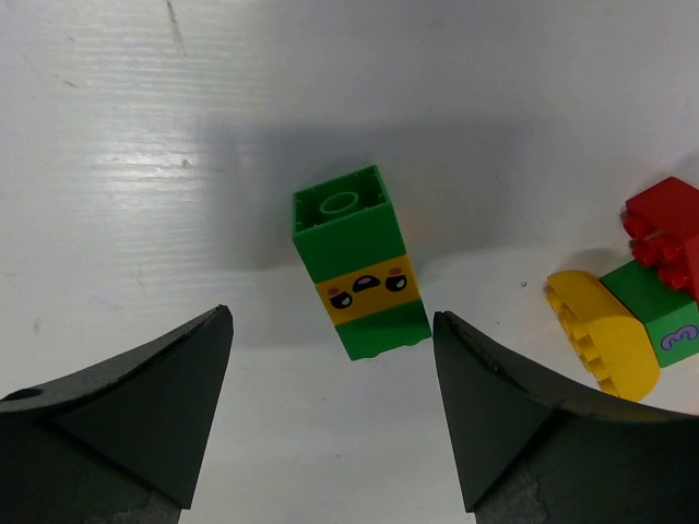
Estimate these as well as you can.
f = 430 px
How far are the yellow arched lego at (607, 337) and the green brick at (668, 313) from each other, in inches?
0.9
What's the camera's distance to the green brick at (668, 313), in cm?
16.1
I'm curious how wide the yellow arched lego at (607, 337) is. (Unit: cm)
2.7
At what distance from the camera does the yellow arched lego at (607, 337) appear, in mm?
165
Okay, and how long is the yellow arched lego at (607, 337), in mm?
65
